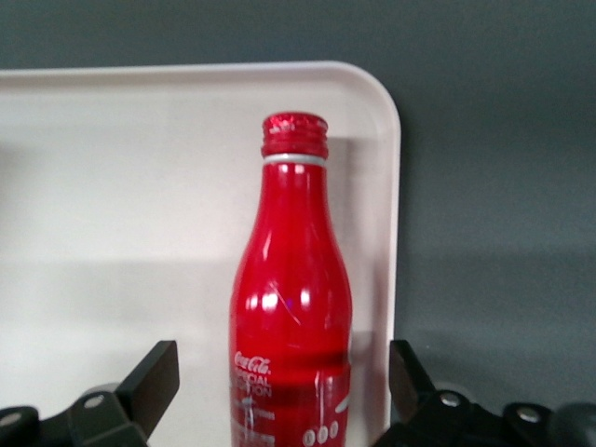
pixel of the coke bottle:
290,307
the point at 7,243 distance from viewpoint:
0.214 m.
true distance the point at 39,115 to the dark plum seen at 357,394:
Dark plum not visible.
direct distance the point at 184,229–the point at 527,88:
0.199 m.
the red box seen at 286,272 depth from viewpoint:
Not in frame.
